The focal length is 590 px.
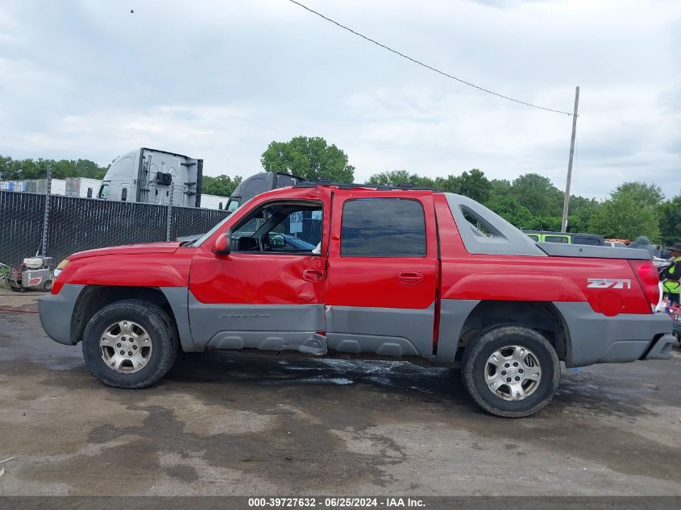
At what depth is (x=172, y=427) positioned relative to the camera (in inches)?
183

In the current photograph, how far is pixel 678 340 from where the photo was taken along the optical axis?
9703 mm

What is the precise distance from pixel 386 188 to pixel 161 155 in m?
13.6

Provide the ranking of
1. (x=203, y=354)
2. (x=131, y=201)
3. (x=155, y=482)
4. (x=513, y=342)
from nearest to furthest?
(x=155, y=482)
(x=513, y=342)
(x=203, y=354)
(x=131, y=201)

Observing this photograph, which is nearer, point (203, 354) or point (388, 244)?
point (388, 244)

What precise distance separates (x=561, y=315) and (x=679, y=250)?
19.7 feet

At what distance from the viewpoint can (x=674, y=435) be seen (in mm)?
5031

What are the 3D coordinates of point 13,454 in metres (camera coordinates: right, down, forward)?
(-2.22, 1.35, 4.03)

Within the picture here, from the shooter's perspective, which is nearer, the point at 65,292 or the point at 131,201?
the point at 65,292

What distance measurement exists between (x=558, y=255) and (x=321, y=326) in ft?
7.21

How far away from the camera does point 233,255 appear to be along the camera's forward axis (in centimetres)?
550

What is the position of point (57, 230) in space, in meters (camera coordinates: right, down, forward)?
(-6.34, -0.56, 13.30)

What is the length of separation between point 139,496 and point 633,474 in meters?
3.29

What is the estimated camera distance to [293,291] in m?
5.40

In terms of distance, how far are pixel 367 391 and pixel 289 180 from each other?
41.0ft

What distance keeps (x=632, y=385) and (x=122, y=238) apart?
1188 cm

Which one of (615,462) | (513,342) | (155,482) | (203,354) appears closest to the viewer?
(155,482)

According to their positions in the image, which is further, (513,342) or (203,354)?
(203,354)

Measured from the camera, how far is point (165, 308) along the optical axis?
589 cm

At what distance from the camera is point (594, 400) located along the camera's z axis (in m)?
6.05

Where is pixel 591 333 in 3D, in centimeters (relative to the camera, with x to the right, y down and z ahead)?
(218, 68, 516)

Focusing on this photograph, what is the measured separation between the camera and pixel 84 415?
4.85 metres

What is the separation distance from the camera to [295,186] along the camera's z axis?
5.68 meters
